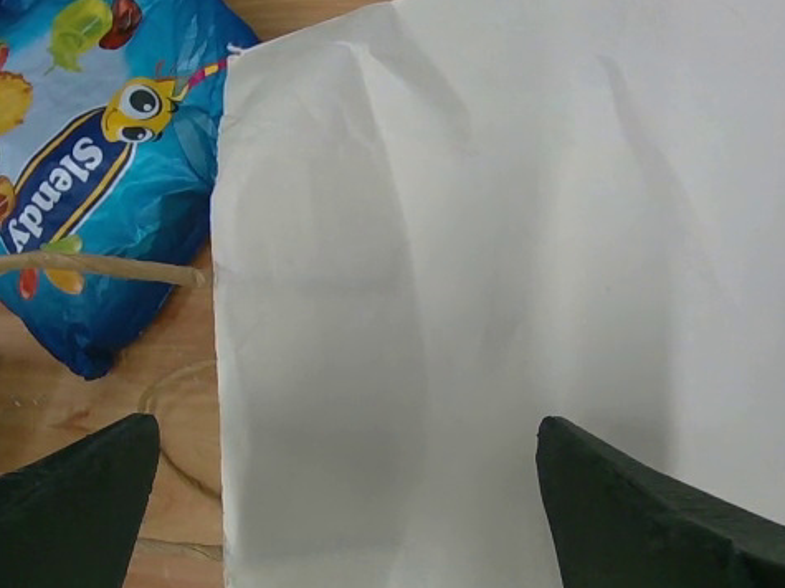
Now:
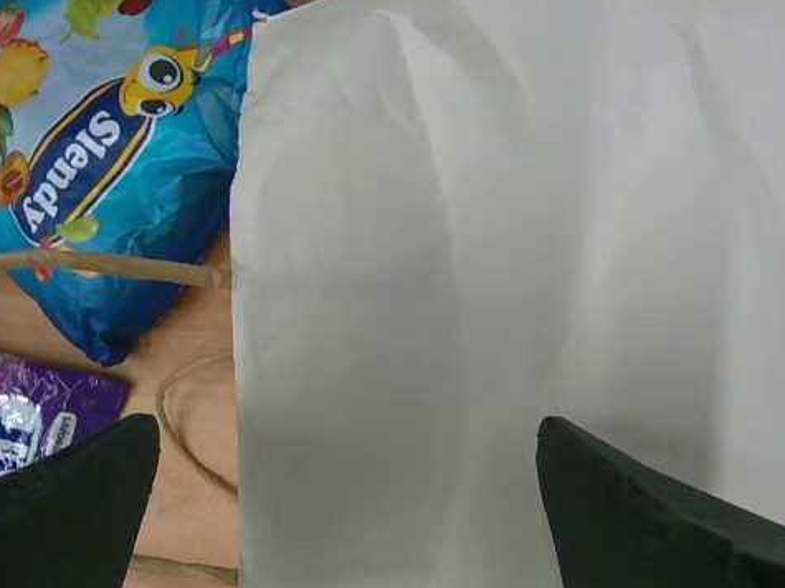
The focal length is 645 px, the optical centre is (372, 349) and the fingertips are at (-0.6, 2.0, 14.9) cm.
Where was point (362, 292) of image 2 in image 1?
[332, 292]
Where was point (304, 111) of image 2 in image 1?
[276, 131]
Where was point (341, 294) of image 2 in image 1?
[313, 294]
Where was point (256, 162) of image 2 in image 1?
[234, 176]
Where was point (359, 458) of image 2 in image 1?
[333, 443]
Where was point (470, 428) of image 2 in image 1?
[434, 416]
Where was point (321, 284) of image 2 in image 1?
[295, 285]
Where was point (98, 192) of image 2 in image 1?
[81, 213]
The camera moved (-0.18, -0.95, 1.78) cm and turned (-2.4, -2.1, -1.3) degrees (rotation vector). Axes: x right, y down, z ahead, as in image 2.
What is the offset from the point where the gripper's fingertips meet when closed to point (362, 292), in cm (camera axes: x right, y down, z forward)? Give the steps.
Match in image 1: (332, 292)
Lens distortion: small
With the camera's turn undone = (332, 292) rotated by (2.4, 2.1, 1.3) degrees = (357, 264)
Shift in y = 264 - 292 = -28 px
Pixels from centre = 264 - 349 = -85 px
Depth = (focal length × move down - pixels from centre × move ahead) / shift = (645 × (-0.95) - (-85) × 1.78) / (-28) = (-612.75 - (-151.3)) / (-28) = -461.45 / (-28) = 16.5 cm
Right of the camera = (x - centre x) × depth / focal length = (362 - 372) × 16.5 / 645 = -0.3 cm
Down from the camera = (y - centre y) × depth / focal length = (292 - 349) × 16.5 / 645 = -1.5 cm
From the fingertips = (right, down, depth) - fingertips = (-0.3, -1.5, 16.5) - (-0.6, 2.0, 14.9) = (0.3, -3.5, 1.6) cm
Between the fingers? no
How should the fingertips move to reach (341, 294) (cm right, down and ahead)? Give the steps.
Match in image 1: (313, 294)
Lens distortion: small
With the camera's turn undone = (313, 294) rotated by (2.4, 2.1, 1.3) degrees = (338, 266)
Shift in y = 266 - 294 = -28 px
Pixels from centre = 266 - 349 = -83 px
Depth = (focal length × move down - pixels from centre × move ahead) / shift = (645 × (-0.95) - (-83) × 1.78) / (-28) = (-612.75 - (-147.74)) / (-28) = -465.01 / (-28) = 16.6 cm
Right of the camera = (x - centre x) × depth / focal length = (341 - 372) × 16.6 / 645 = -0.8 cm
Down from the camera = (y - centre y) × depth / focal length = (294 - 349) × 16.6 / 645 = -1.4 cm
From the fingertips = (right, down, depth) - fingertips = (-0.8, -1.4, 16.6) - (-0.6, 2.0, 14.9) = (-0.2, -3.4, 1.7) cm
Between the fingers? no
